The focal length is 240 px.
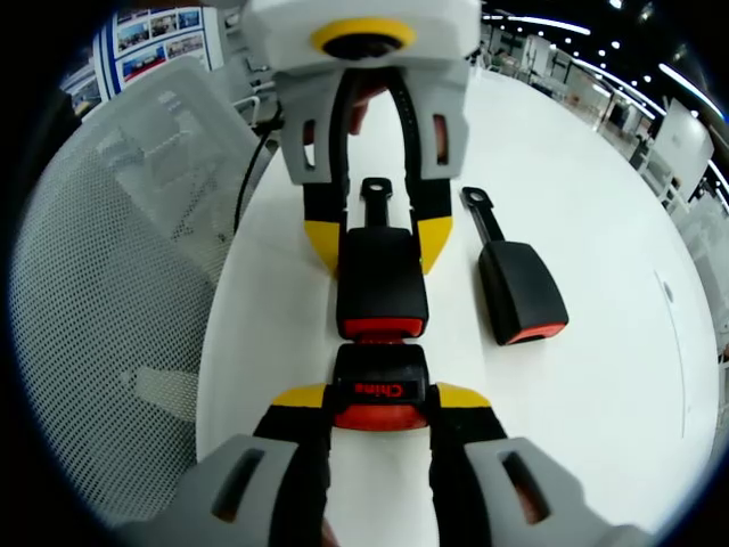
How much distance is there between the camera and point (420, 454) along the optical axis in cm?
10.8

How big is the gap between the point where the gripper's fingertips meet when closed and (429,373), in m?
0.032

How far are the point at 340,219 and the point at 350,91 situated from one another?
0.072m

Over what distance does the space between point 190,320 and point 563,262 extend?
32.6cm

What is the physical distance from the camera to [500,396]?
0.123 meters

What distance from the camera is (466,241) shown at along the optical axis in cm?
18.5

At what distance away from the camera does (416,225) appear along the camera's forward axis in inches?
5.38

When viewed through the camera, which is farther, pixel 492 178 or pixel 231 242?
pixel 492 178

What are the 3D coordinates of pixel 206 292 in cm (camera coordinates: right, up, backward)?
(-13.5, -1.0, -16.4)

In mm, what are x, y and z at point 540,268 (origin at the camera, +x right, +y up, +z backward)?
(116, 8, -137)

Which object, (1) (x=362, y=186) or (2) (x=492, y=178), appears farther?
(2) (x=492, y=178)

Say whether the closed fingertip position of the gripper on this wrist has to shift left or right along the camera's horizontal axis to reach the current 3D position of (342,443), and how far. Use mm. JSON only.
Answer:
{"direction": "left", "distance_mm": 20}

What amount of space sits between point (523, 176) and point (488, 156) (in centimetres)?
5.4

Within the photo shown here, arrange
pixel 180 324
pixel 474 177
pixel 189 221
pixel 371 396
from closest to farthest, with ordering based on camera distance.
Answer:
pixel 371 396
pixel 180 324
pixel 189 221
pixel 474 177

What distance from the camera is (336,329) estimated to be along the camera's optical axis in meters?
0.148

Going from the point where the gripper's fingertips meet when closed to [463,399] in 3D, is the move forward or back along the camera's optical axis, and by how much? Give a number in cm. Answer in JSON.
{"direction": "back", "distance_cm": 3.9}

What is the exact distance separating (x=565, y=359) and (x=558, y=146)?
0.466 m

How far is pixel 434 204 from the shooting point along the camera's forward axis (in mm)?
128

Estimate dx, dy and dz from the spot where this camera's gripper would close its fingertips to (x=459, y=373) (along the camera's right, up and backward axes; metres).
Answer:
(0.049, 0.005, -0.007)

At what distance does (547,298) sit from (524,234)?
93 millimetres

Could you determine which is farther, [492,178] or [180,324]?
[492,178]

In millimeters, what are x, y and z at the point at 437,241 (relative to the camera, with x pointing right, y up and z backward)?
(40, 24, -142)

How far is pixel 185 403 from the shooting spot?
0.115 metres

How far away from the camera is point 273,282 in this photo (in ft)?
0.543

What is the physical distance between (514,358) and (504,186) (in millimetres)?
192

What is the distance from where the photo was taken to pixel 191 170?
17.5 cm

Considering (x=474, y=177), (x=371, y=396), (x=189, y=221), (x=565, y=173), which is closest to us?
(x=371, y=396)
